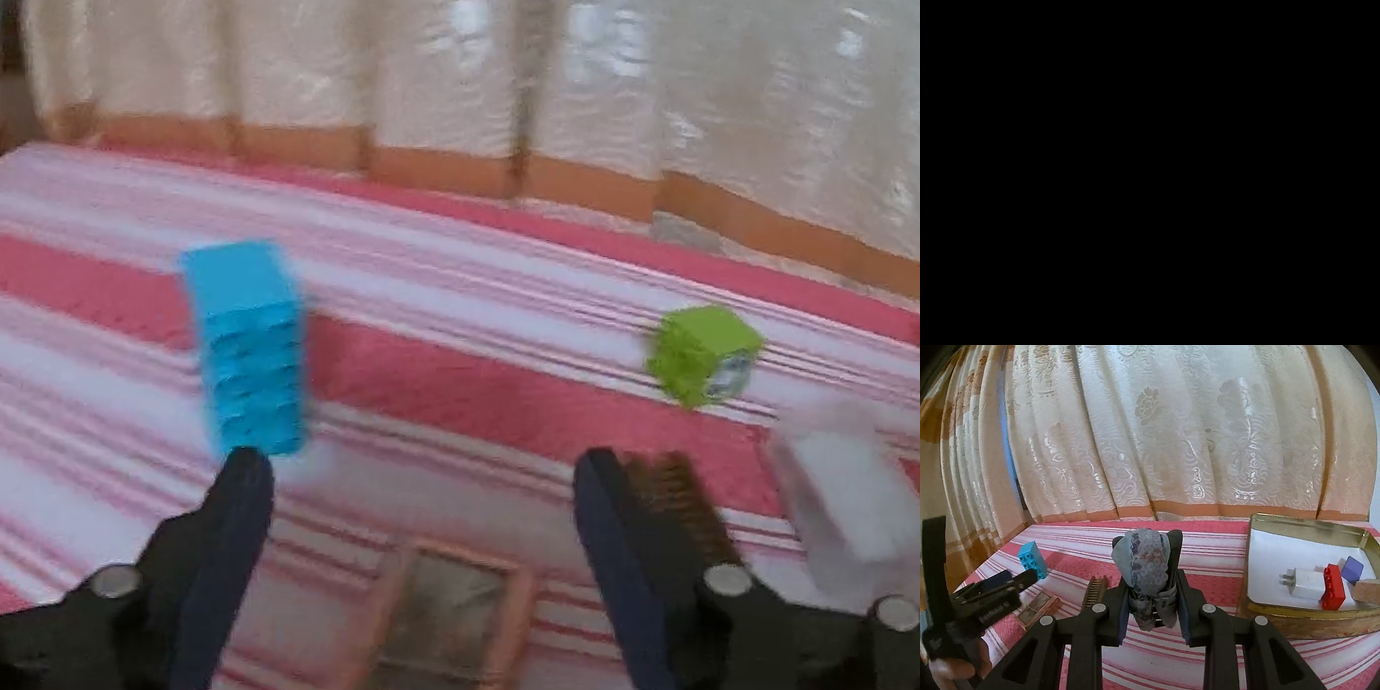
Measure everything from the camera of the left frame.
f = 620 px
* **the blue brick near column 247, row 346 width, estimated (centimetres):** 3.3
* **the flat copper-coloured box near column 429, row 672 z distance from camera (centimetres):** 13.7
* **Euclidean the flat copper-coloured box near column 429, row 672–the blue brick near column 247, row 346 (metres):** 0.103
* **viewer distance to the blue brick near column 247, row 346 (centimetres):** 17.3
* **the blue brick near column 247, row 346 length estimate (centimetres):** 7.2
